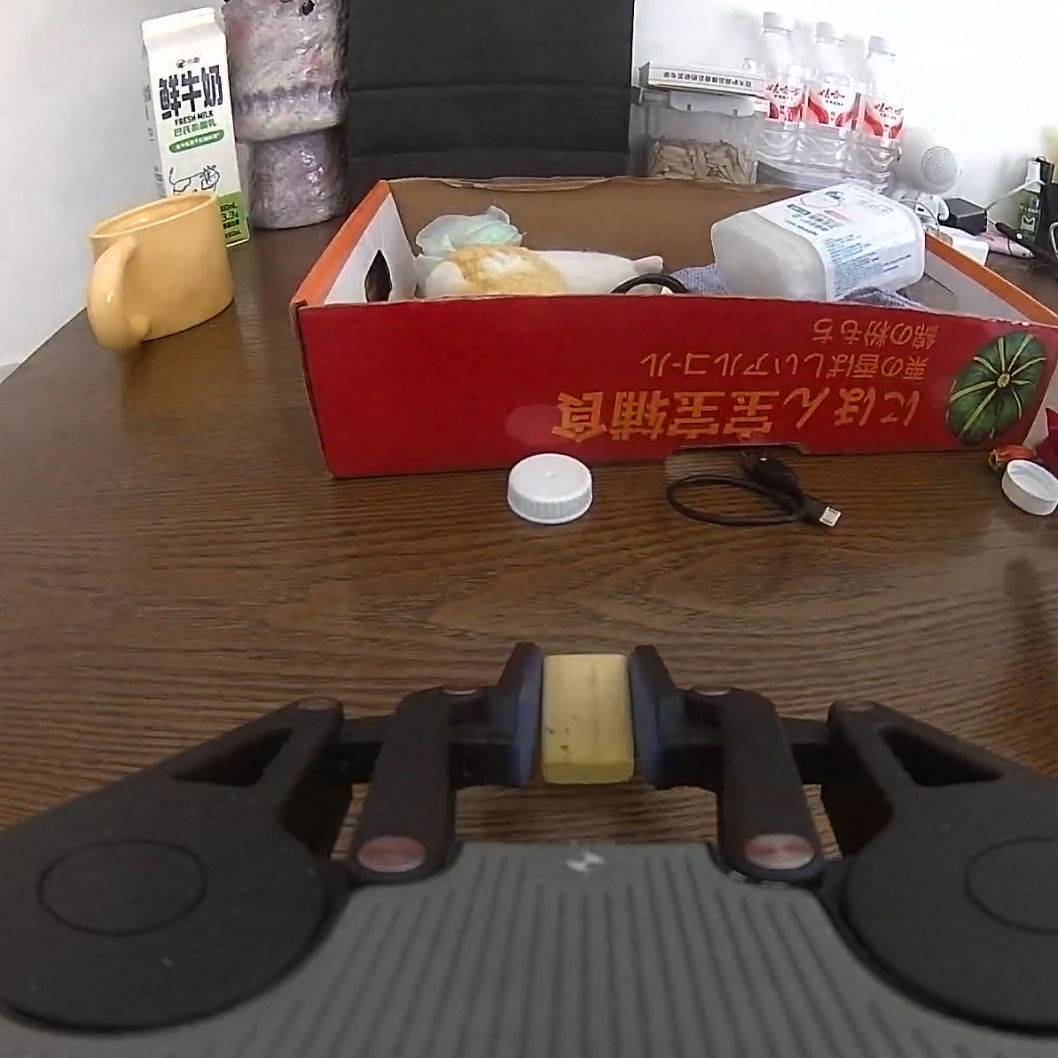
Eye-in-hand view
Which half of the photo could be discarded by mistake without losing the yellow mug, right or left?
[a] right
[b] left
a
After turning the image 90 degrees counterclockwise, is the yellow mug above or below the white lid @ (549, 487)?
[a] below
[b] above
a
If the image is revealed gradually from the bottom up, which of the yellow mug or the white lid appears last?
[a] the white lid
[b] the yellow mug
b
Which one is the better candidate to be covered up by placing the other over it, the yellow mug or the white lid?
[a] the yellow mug
[b] the white lid
b
